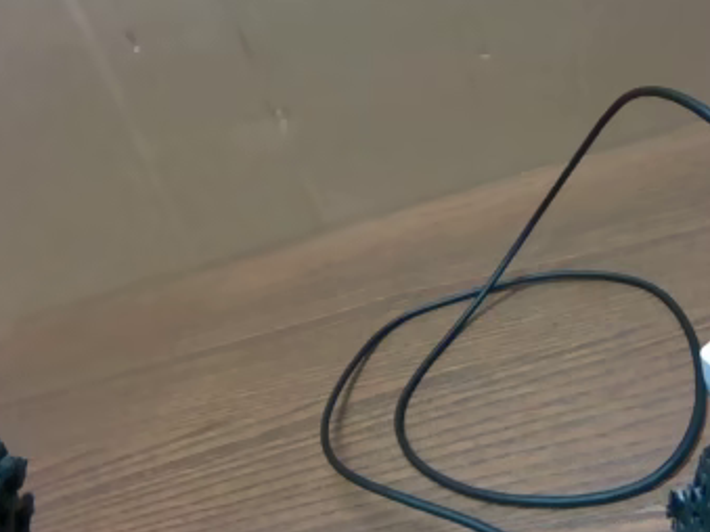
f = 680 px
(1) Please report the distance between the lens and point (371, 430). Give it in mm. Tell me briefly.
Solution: It's roughly 392 mm from the lens.
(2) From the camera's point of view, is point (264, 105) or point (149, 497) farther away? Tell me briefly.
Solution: Point (264, 105) is farther.
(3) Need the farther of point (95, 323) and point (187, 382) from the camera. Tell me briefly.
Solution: That's point (95, 323).
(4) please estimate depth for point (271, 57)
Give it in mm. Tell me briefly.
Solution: The depth is 591 mm.
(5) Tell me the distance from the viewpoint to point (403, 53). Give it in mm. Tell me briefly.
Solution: Close to 573 mm.
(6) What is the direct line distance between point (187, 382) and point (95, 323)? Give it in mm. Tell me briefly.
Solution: Straight line: 211 mm.
